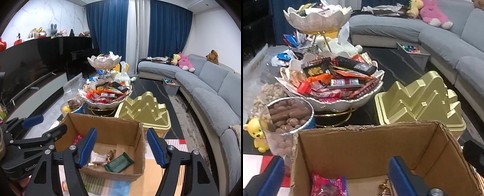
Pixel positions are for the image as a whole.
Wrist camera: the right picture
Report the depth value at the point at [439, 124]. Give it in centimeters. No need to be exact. Approximately 27 cm.
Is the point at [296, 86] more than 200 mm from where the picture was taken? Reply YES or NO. YES
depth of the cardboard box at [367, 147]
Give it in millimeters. The depth is 269 mm.
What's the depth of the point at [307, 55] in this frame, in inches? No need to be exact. The depth is 21 in.
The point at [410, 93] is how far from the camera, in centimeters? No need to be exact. It's 33 cm away.
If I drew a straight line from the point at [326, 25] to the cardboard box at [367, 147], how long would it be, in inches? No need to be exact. It comes to 13 in.
